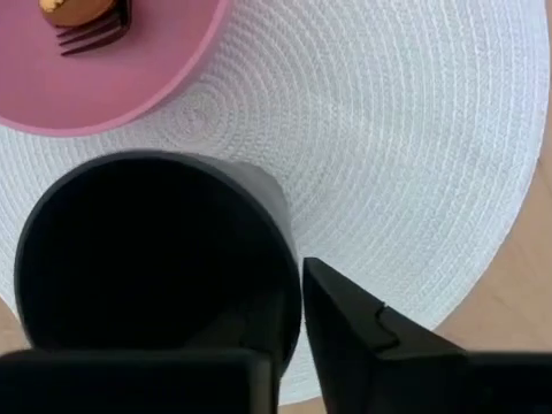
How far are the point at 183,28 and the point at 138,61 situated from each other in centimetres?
2.8

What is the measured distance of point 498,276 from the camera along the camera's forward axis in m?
0.19

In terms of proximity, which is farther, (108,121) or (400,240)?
(400,240)

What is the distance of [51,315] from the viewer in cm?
10.2

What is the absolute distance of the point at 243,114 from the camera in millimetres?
188

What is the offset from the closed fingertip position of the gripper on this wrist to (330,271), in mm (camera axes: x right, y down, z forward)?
(9, -3, -16)

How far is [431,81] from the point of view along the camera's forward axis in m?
0.18

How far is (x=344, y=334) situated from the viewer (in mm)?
70

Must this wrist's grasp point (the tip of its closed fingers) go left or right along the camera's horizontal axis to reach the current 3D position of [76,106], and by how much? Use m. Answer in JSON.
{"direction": "left", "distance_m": 0.096}

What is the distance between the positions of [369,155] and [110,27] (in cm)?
14.6

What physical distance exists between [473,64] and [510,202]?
0.218 ft

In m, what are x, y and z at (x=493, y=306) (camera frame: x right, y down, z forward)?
(0.108, 0.050, 0.189)

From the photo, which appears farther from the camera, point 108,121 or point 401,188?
point 401,188

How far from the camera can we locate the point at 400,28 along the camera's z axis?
0.17m

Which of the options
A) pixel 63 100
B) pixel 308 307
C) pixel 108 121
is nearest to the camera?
pixel 308 307

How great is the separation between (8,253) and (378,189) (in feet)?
0.75

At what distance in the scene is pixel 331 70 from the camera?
18.0 centimetres

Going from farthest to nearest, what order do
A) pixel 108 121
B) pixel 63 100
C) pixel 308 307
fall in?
pixel 63 100, pixel 108 121, pixel 308 307

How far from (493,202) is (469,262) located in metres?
0.03

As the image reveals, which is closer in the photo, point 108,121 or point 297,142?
point 108,121

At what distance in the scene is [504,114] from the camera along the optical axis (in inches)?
6.86

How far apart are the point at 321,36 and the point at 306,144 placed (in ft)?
0.17

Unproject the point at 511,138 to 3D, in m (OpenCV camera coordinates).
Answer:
(0.108, -0.031, 0.175)

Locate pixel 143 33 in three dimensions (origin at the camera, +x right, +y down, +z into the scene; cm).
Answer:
(-6.9, -8.9, 18.7)

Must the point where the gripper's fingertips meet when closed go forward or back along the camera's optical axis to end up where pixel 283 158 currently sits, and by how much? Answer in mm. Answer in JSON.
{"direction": "forward", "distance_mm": 80}

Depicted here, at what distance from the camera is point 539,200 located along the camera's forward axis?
0.18 m

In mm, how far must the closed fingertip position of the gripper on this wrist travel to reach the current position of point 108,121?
93
